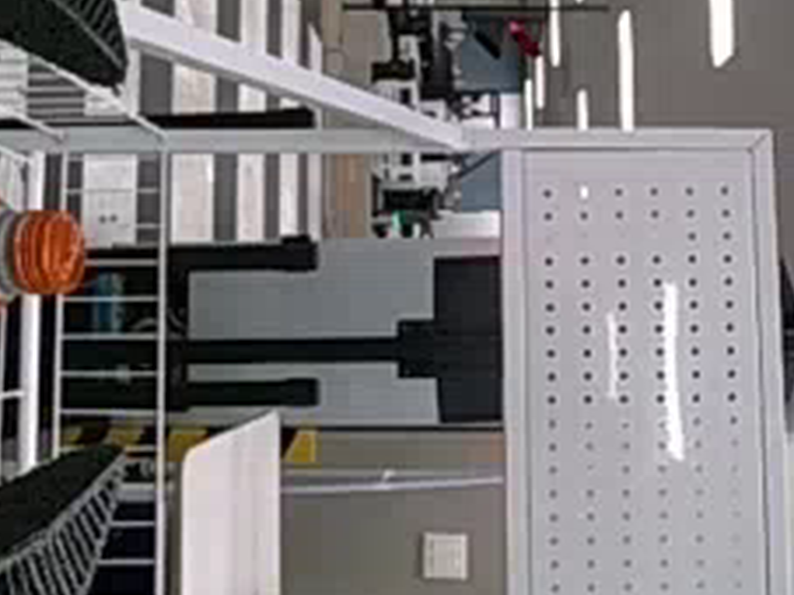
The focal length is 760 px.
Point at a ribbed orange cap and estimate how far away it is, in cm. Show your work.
Position in the image: (50, 239)
Edge pixels: (50, 211), (50, 292)
Span in pixels = 292 − 211 = 81 px
Physical span ≈ 3.6 cm
Depth = focal length × physical span / span in pixels = 760 × 3.6 / 81 = 33.8 cm
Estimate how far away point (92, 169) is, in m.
1.966
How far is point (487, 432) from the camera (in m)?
2.148
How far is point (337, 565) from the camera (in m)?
2.129
